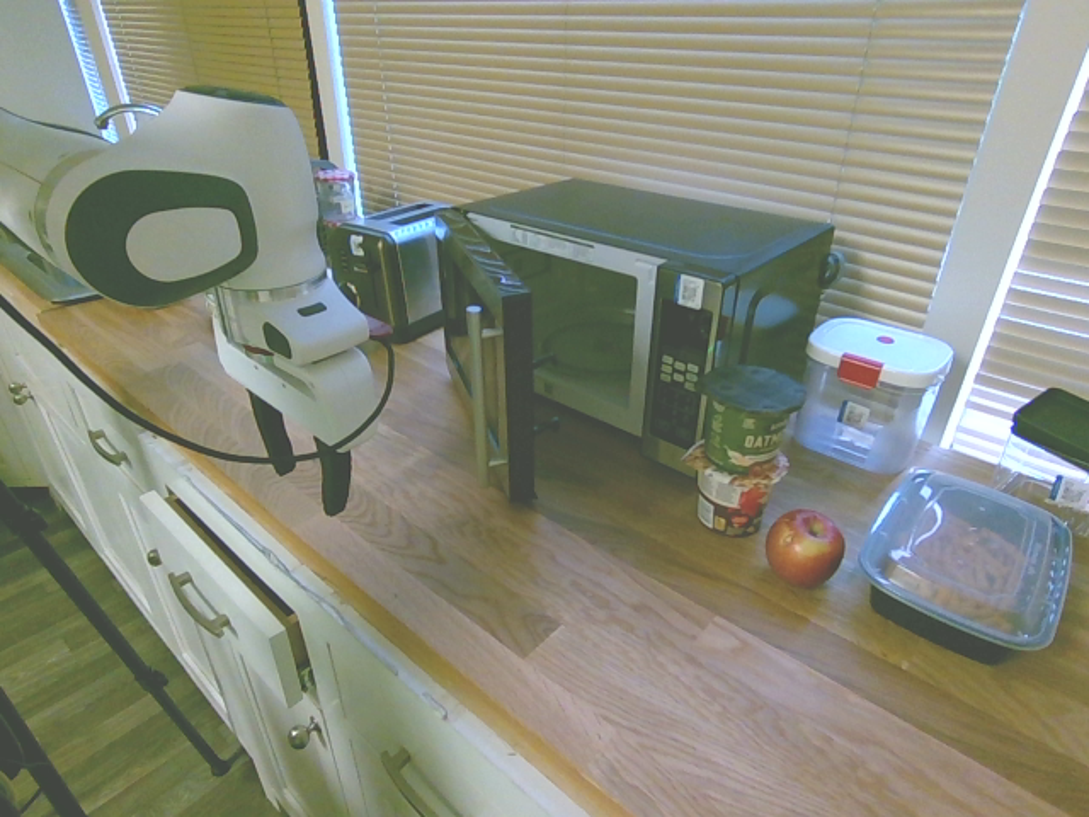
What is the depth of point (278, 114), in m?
0.454
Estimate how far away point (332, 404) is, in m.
0.499
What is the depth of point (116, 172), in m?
0.391
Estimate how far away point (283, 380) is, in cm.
54.4
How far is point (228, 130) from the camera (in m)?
0.433
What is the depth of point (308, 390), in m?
0.525
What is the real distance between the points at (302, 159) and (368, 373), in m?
0.160
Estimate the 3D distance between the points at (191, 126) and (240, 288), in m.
0.113
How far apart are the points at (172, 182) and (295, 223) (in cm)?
8.9
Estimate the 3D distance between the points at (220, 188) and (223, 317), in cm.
11.8
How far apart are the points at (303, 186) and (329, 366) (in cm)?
13.0
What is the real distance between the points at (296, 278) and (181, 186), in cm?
10.6
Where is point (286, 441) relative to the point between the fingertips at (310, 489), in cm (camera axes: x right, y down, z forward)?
-2.6, -4.5, 0.8
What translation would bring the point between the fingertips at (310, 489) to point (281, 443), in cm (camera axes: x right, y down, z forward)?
-2.9, -4.3, 0.5
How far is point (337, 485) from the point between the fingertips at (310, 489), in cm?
6.2
